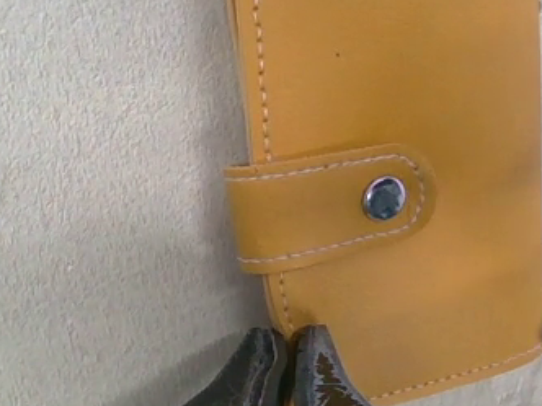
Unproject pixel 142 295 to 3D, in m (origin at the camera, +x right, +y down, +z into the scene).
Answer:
(-0.026, 0.019, 0.148)

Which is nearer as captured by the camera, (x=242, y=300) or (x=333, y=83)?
(x=333, y=83)

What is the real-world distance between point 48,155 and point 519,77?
0.328 ft

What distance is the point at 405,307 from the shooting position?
15.4 centimetres

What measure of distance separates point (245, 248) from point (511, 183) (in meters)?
0.065

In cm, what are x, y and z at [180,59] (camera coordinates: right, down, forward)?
(-1.8, -2.9, 14.3)

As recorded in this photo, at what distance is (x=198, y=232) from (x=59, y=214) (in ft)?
0.092

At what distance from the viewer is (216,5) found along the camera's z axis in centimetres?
14.4

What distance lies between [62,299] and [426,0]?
0.093 m

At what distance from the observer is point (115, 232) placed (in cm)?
14.4

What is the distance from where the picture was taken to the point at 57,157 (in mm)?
137

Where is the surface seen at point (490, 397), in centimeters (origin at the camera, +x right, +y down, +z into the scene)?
(6.2, 5.4, 19.0)

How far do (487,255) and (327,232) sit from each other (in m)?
0.044

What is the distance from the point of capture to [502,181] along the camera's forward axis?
0.157 meters

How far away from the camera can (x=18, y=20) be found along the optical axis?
5.16 inches

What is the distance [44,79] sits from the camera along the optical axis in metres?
0.134

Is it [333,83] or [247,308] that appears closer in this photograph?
[333,83]

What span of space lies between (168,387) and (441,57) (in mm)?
91

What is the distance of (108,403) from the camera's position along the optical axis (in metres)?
0.148

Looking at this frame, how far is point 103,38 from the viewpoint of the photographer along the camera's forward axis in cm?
13.7
